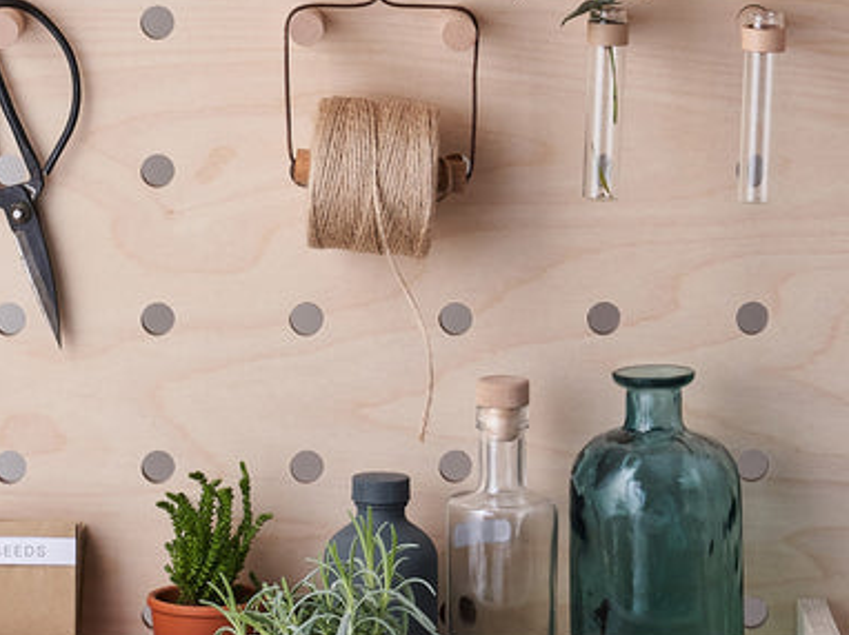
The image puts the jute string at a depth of 1.43 m.
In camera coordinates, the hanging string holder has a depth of 1.48 m.
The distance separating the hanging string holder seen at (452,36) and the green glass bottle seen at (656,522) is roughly 0.30 m.
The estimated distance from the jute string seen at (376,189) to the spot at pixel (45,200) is 0.20 m.
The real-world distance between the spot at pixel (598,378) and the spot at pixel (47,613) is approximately 0.34 m.
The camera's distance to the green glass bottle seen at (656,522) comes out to 1.46 m.
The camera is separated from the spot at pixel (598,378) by 1.51 m.
